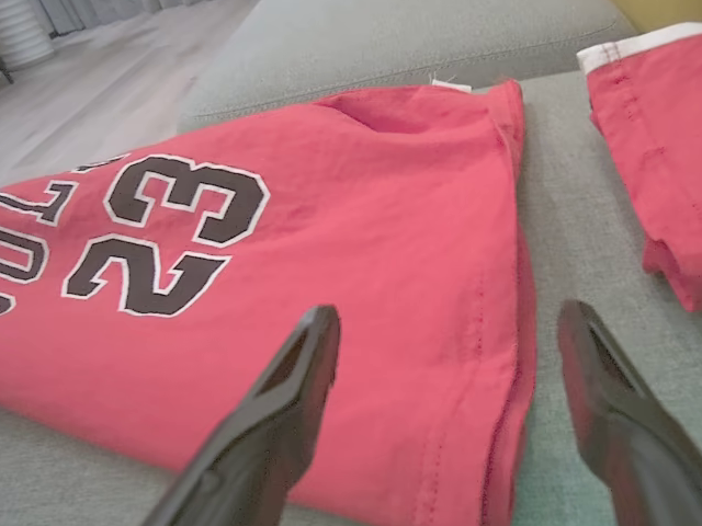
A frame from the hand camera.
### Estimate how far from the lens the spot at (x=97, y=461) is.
About 20 centimetres.

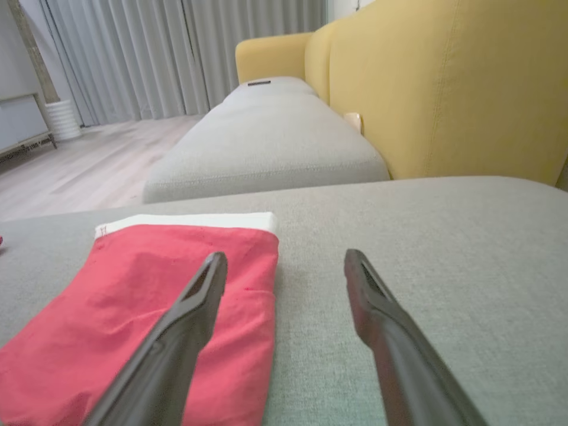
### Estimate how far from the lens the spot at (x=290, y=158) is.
About 65 centimetres.

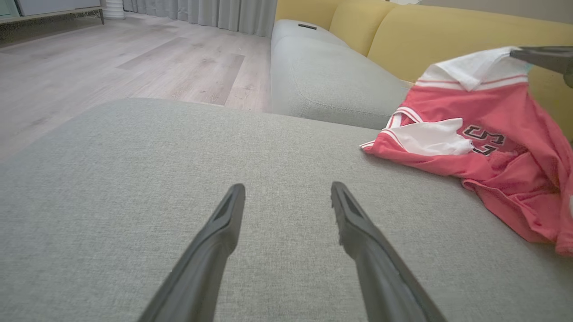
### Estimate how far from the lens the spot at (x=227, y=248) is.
About 8 centimetres.

